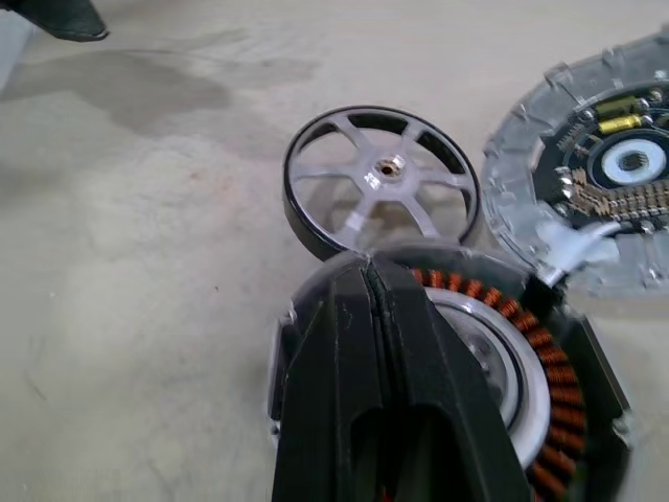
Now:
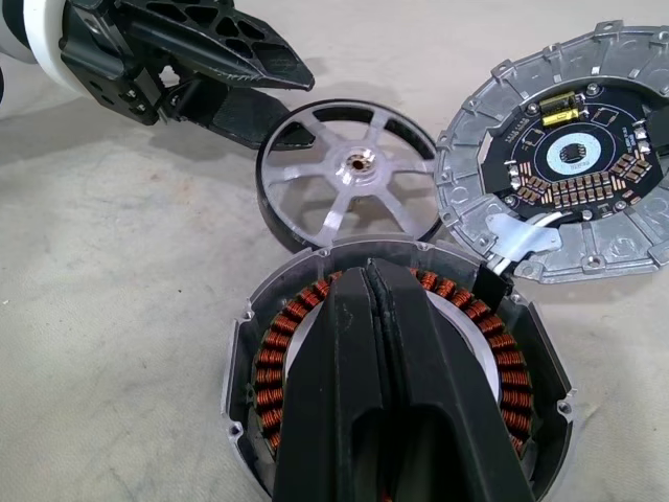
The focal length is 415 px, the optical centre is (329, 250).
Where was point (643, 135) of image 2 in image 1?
out of view
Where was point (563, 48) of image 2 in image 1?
[624, 50]
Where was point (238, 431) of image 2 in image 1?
[278, 431]
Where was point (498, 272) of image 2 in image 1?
[548, 282]
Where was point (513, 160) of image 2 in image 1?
[566, 167]
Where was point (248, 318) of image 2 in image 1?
[290, 319]
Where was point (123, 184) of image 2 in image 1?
[164, 181]
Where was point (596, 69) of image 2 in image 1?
[660, 73]
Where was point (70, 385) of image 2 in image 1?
[111, 377]
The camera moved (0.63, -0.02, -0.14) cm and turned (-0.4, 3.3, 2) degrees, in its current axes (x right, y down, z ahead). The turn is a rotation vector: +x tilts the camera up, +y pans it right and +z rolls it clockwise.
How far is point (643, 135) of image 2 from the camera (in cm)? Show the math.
In image 1: out of view, so can't triangulate
Depth ~ 12.0 cm
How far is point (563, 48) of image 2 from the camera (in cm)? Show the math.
In image 1: (624, 50)
Lens distortion: small
With the camera's turn undone = (624, 50) rotated by (0.4, -3.3, -2) degrees = (583, 45)
Parallax in x = 583 - 563 = 20 px
Pixels from centre = 583 - 329 = 254 px
Depth = (focal length * move right - pixels from centre * move ahead) / parallax = (415 * 0.63 - 254 * (-0.14)) / 20 = (261.45 - (-35.56)) / 20 = 297.01 / 20 = 14.9 cm
